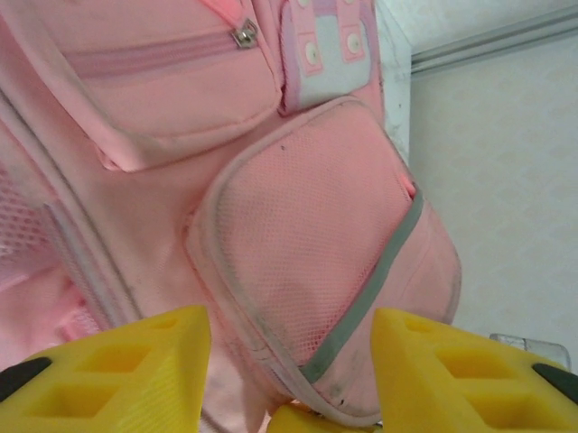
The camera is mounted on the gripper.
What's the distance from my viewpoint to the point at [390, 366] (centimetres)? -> approximately 8 cm
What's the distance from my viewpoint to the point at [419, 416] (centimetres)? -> approximately 6 cm
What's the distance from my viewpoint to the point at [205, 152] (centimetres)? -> approximately 15 cm
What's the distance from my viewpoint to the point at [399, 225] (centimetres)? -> approximately 24 cm
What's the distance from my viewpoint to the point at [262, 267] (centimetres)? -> approximately 15 cm
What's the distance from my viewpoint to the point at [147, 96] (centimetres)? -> approximately 13 cm
